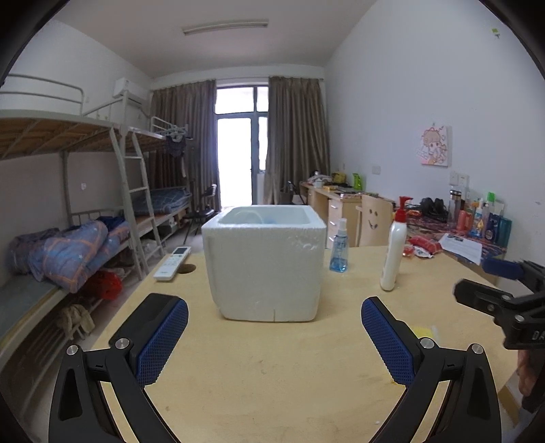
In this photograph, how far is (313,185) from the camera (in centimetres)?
276.2

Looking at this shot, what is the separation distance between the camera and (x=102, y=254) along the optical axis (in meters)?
1.119

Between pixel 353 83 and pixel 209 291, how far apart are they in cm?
302.5

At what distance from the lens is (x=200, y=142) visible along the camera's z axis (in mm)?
3267

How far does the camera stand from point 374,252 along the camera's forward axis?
1.947 ft

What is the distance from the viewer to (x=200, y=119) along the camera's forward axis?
10.293ft

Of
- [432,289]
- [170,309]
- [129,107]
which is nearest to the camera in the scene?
[170,309]

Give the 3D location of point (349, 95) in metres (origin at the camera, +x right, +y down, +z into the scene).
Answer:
(1.050, -1.973, 2.305)

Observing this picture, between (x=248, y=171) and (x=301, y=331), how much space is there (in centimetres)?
370.8

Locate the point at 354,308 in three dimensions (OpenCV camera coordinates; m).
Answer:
(0.147, 0.131, 0.352)

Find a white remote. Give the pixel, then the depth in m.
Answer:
(172, 262), 0.487 m

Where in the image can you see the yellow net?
(422, 331)

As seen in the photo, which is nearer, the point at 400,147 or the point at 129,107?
the point at 400,147

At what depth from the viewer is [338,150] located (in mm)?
3028

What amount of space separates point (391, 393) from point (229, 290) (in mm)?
274

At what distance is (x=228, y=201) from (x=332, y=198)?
94.02 inches

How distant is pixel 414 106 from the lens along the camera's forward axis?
3.896ft

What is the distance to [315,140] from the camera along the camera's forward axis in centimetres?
340.8

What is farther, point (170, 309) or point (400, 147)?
point (400, 147)

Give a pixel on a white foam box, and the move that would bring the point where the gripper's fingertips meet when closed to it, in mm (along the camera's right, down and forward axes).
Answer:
(264, 262), offset (-13, 0, 159)
